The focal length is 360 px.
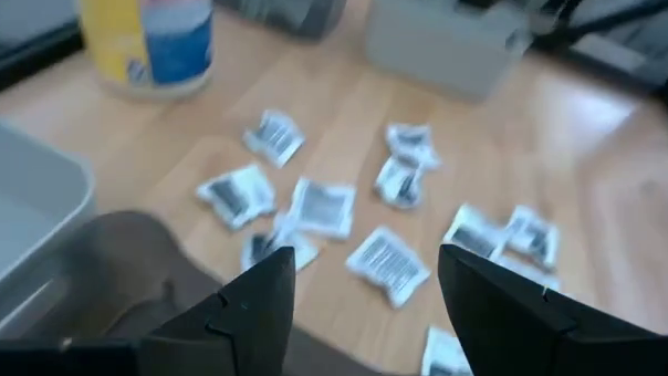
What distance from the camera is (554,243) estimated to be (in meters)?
0.34

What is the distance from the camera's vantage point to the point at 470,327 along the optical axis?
8.6 centimetres

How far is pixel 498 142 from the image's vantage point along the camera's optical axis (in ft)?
1.39

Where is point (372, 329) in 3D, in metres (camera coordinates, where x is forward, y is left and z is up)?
(0.244, -0.026, -0.097)

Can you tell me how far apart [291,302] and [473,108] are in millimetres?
429

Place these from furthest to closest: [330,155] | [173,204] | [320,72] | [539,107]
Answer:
1. [539,107]
2. [320,72]
3. [330,155]
4. [173,204]

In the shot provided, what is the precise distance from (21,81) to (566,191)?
548mm

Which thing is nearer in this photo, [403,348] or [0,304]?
[0,304]

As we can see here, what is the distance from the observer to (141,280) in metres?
0.19

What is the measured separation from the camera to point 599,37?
0.64 m

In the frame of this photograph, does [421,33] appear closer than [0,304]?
No

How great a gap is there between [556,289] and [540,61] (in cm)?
45.3

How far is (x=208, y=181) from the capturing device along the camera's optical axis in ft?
0.95

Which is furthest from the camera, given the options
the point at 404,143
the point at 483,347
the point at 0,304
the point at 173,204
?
the point at 404,143

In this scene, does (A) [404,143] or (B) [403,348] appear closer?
(B) [403,348]

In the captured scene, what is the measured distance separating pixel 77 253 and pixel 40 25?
0.29 meters

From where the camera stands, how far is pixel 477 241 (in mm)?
315

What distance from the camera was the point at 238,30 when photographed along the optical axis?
17.59 inches

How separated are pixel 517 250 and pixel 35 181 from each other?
0.36 m

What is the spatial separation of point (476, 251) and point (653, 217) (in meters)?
0.26

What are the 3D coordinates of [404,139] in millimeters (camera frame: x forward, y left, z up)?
(380, -74, 51)

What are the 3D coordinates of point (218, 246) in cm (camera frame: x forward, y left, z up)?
(25.6, 8.3, -4.2)

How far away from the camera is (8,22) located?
326mm
